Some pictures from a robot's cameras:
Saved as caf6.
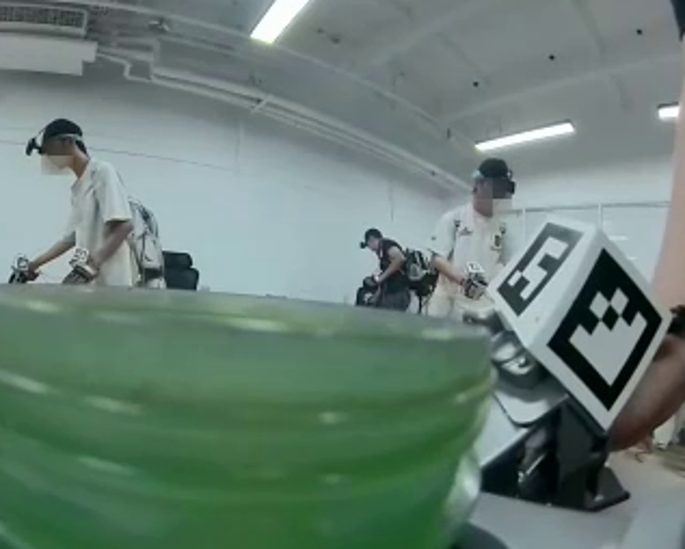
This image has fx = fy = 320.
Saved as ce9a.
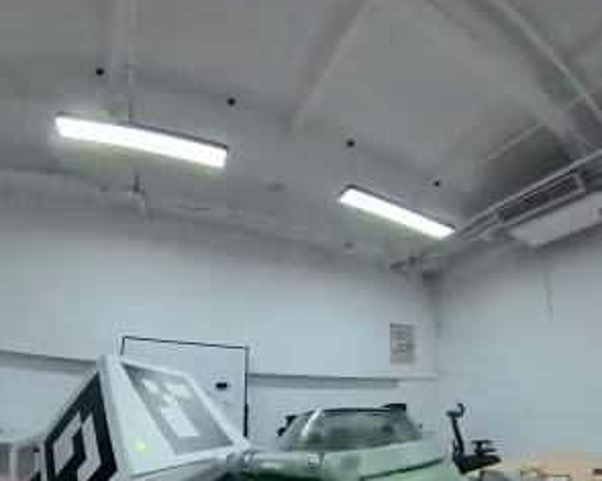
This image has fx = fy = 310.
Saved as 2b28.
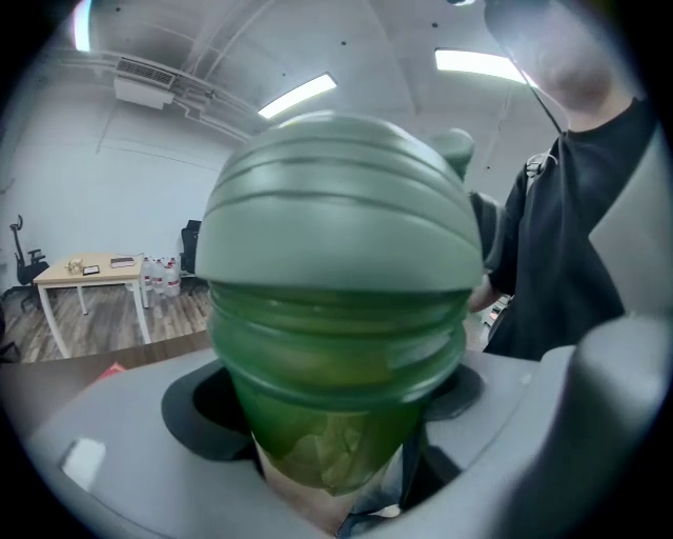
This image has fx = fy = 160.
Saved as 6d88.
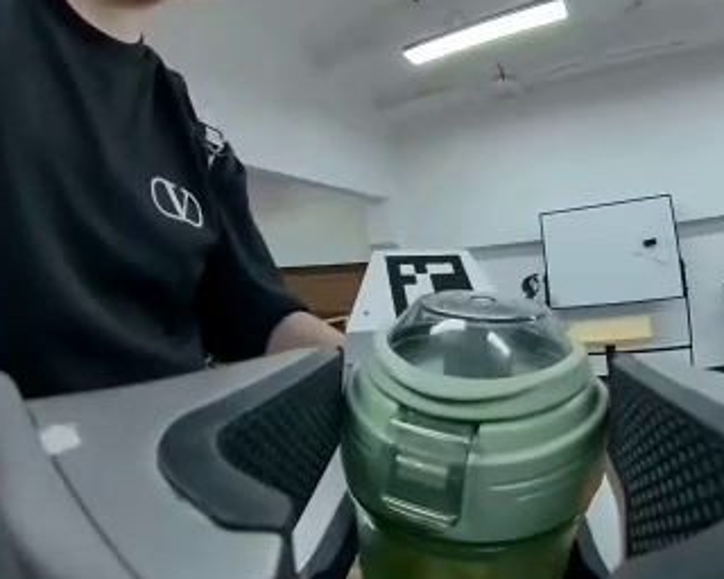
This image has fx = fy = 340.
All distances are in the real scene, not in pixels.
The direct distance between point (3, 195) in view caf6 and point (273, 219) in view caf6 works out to 9.7 feet.
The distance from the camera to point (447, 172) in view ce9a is 10.1 feet.
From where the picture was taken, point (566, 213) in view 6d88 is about 8.9 feet away.
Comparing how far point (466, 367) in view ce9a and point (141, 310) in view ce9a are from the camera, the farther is point (466, 367) in view ce9a.
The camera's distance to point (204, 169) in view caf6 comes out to 10.8 feet.
